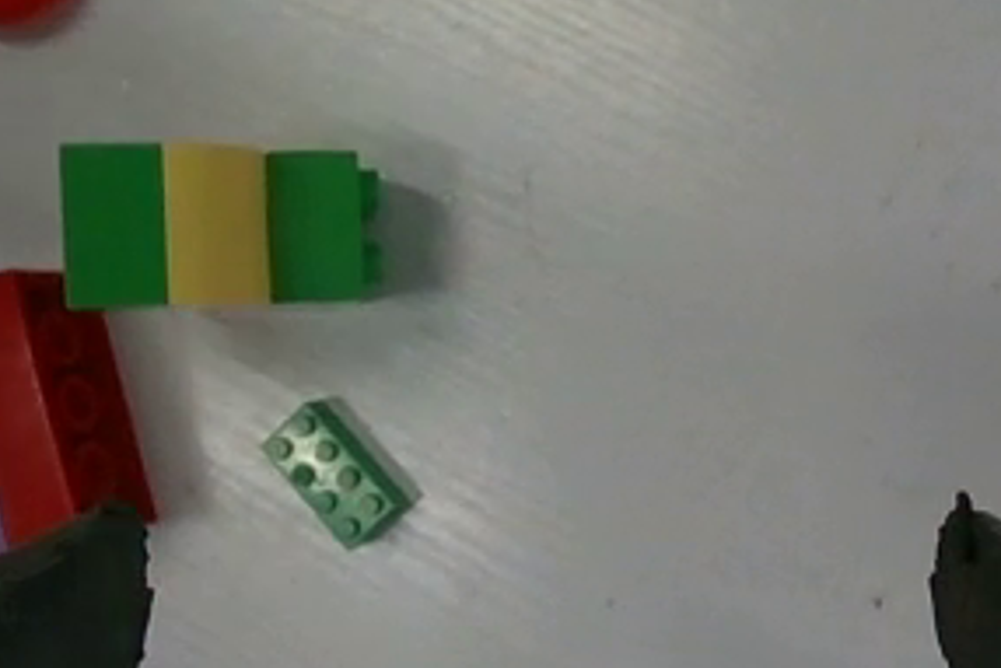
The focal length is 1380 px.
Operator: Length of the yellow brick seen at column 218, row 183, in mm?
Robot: approximately 31 millimetres
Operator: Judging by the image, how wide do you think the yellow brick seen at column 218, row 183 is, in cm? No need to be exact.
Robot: approximately 2 centimetres
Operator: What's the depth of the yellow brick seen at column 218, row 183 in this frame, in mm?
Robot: approximately 270 millimetres
